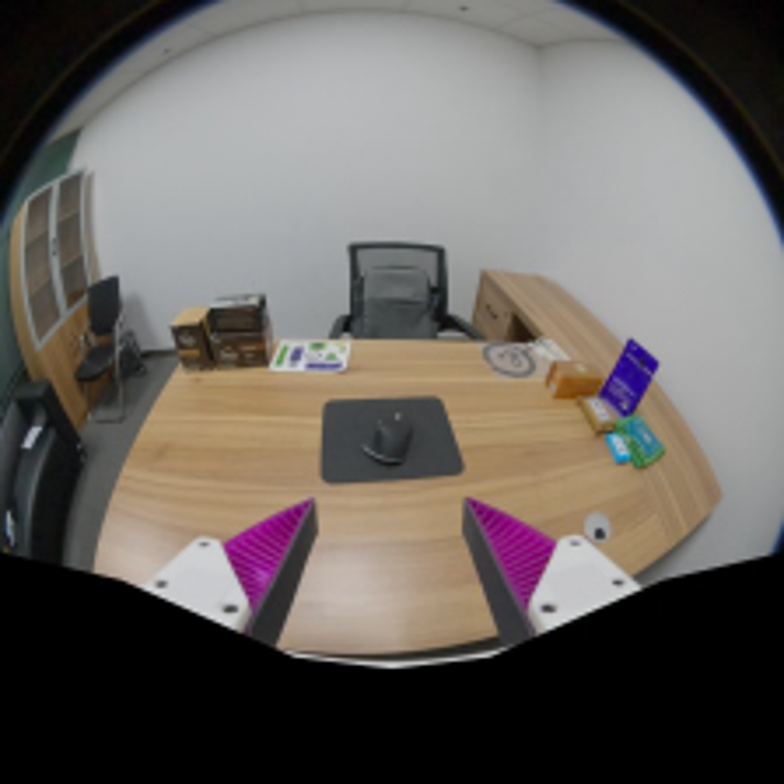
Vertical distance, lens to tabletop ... 0.45 m
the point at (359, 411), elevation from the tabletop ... 0.00 m
